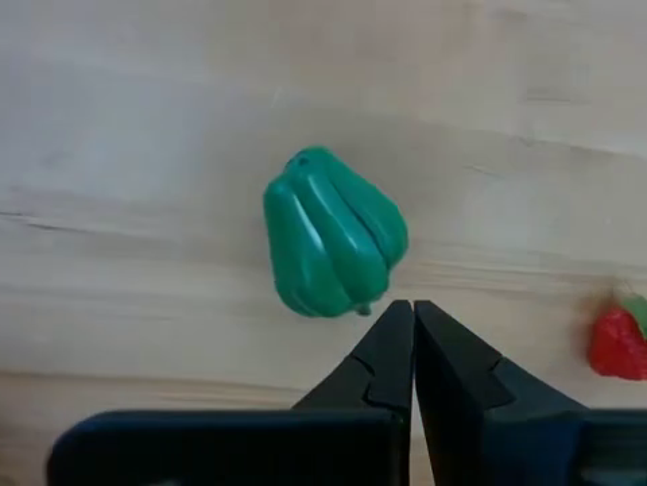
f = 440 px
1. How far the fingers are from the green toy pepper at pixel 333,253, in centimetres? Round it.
Looks like 4cm.
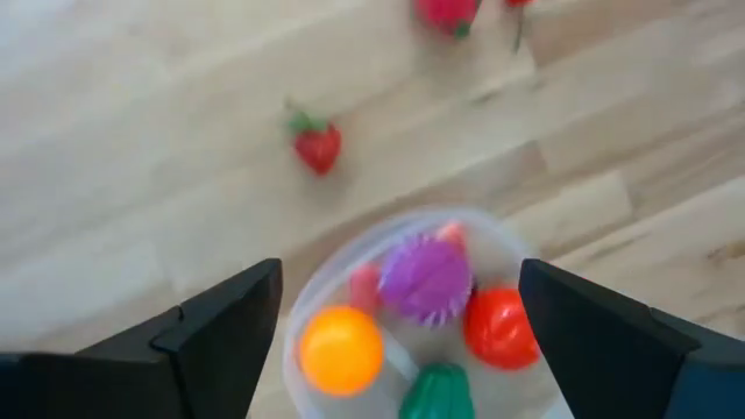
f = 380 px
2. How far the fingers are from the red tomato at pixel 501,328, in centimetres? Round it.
Looks like 14cm.
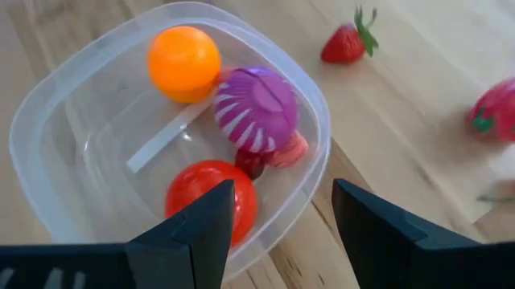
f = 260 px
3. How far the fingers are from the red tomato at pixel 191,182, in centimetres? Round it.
Looks like 6cm.
